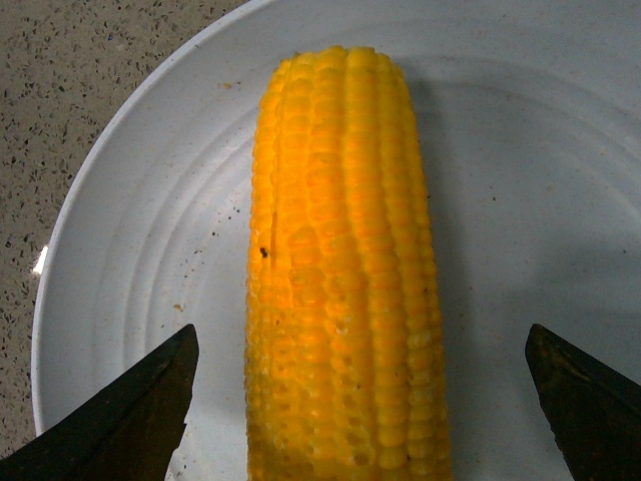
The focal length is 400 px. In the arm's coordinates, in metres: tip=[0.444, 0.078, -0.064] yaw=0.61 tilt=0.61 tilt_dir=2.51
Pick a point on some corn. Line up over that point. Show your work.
Corn: pixel (345, 261)
Where the gripper would land: (352, 335)
Error right in the picture ≈ 0.001 m
Error up in the picture ≈ 0.019 m
Picture right, in the arm's axes = (cos(yaw), sin(yaw)) = (cos(0.61), sin(0.61)) = (0.820, 0.573)
Picture up, in the arm's axes = (-sin(yaw), cos(yaw)) = (-0.573, 0.820)
Move = error right · picture right + error up · picture up = 0.001 · (0.820, 0.573) + 0.019 · (-0.573, 0.820) = (-0.010, 0.016) m
New position = tip + move = (0.444, 0.078) + (-0.010, 0.016) = (0.434, 0.094) m
Length of the move = √((-0.010)² + 0.016²) = 0.019 m
Lined up before moving (within 0.02 m)? 0.019 < 0.02, so yes
